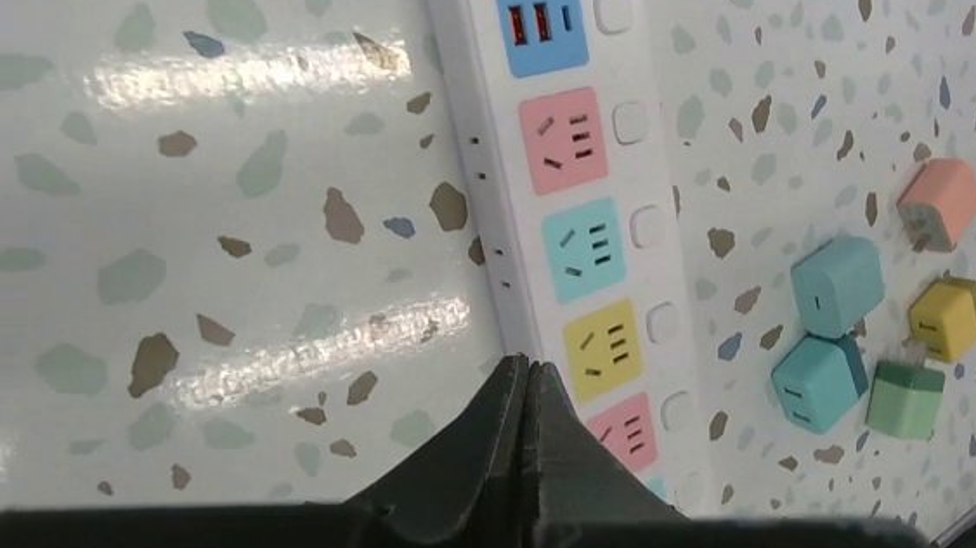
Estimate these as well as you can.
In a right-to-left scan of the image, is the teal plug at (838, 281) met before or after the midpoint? before
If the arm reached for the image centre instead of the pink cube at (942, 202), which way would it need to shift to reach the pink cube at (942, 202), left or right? right
